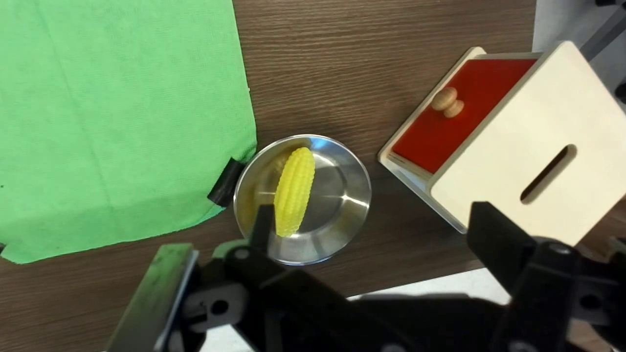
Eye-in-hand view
Distance of the spot at x=365, y=107 from the lens in inches? Answer: 14.2 inches
What's the distance from my viewpoint to the spot at x=234, y=193 in inches? Answer: 14.1 inches
Which lies at the greater depth: the round silver metal pan at pixel x=337, y=196 or the spot at x=463, y=220? Answer: The round silver metal pan at pixel x=337, y=196
18 inches: is the ridged yellow corn cob at pixel x=295, y=187 farther than that from the camera? Yes or no? Answer: No
Depth reading at the spot at x=388, y=99 in inches? Answer: 14.2 inches
Estimate the distance from the camera to the spot at x=390, y=227. Report lengths in inches. Answer: 16.1 inches
Calculate the distance from the round silver metal pan at pixel x=337, y=196 to the ridged yellow corn cob at pixel x=295, y=187. Report lengths in inches. Answer: 2.5 inches
